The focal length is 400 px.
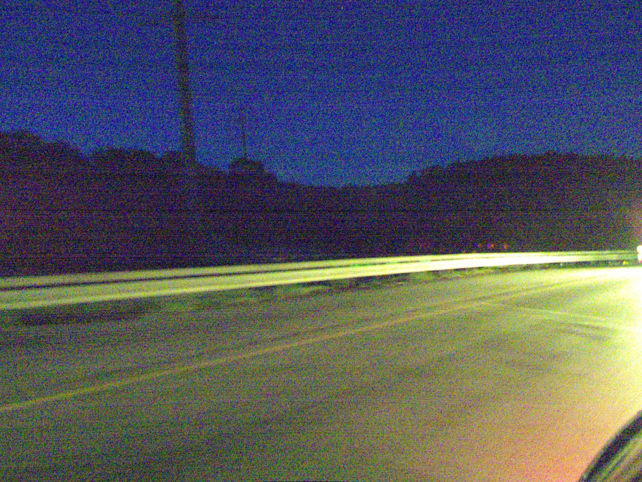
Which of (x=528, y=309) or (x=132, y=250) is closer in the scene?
(x=528, y=309)

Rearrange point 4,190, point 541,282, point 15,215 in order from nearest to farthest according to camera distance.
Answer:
point 541,282, point 4,190, point 15,215

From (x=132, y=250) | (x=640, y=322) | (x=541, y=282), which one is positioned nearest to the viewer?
(x=640, y=322)

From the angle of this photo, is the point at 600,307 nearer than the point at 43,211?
Yes

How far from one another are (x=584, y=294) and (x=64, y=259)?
151 ft

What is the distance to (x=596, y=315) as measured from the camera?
801 centimetres

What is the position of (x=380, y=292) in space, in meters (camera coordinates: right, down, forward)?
(1.70, 1.40, 11.42)

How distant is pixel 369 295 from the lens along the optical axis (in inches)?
420

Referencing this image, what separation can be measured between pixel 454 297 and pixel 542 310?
221 centimetres

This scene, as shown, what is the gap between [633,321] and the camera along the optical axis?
7.46 meters

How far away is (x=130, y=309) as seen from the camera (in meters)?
10.1

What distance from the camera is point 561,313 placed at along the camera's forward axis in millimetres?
8227

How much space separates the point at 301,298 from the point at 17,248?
37.6m

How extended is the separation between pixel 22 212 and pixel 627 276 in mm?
89212

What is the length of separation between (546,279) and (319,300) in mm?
9586

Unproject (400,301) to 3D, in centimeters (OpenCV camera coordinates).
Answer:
(191, 139, 968)

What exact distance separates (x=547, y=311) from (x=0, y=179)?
93.3 meters

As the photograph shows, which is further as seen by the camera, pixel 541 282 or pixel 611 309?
pixel 541 282

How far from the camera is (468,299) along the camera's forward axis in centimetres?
1011

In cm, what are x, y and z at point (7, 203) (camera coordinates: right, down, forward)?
(-5880, -677, 7269)

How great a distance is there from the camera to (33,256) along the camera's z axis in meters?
41.7

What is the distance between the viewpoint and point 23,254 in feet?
126

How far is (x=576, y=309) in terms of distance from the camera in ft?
28.7
